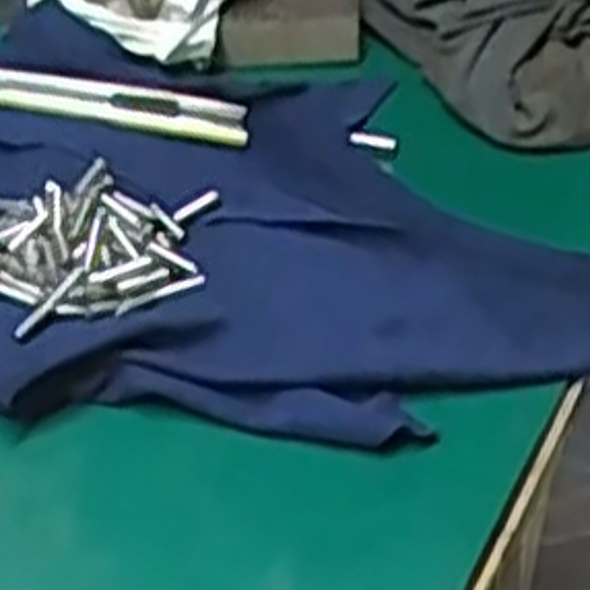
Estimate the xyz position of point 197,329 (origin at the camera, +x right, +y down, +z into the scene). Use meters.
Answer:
(-0.035, 0.012, 0.504)

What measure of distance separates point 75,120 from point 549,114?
201 millimetres

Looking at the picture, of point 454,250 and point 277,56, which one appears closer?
point 454,250

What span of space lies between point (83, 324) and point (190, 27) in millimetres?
182

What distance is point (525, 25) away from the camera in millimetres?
636

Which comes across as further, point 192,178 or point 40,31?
point 40,31

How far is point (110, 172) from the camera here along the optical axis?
22.44 inches

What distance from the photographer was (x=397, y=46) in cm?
67.7

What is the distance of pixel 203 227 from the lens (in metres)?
0.558

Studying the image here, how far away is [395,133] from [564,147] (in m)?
0.074

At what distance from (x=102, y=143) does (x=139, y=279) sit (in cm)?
7.8

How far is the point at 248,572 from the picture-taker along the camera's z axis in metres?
0.449

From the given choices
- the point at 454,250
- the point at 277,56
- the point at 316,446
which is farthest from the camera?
the point at 277,56

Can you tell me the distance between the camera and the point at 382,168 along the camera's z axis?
60.7cm

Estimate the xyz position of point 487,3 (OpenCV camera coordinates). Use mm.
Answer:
(87, -132, 659)

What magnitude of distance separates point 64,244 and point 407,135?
17.3cm

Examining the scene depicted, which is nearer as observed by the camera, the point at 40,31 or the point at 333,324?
the point at 333,324

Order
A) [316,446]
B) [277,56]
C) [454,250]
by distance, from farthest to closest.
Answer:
1. [277,56]
2. [454,250]
3. [316,446]

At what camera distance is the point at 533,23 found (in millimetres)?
638

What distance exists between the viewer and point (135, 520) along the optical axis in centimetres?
45.9

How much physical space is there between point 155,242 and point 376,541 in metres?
0.157

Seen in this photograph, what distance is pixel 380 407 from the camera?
497 mm

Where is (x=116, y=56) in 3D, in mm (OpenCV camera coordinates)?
(-81, -107, 641)
